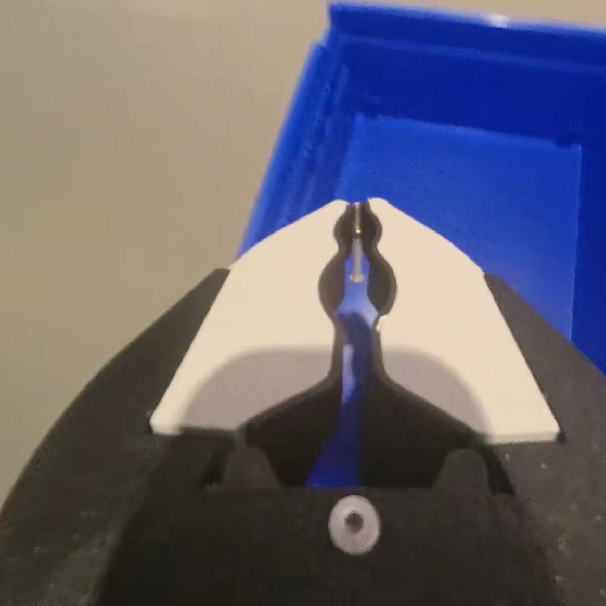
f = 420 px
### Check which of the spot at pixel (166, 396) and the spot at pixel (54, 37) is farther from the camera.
spot at pixel (54, 37)

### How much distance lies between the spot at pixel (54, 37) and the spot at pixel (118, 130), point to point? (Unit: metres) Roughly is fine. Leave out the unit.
0.14

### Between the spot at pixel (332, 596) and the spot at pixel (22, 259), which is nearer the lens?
spot at pixel (332, 596)

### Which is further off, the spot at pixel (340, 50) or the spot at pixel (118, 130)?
spot at pixel (118, 130)

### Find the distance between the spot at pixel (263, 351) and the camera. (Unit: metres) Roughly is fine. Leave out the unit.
0.08

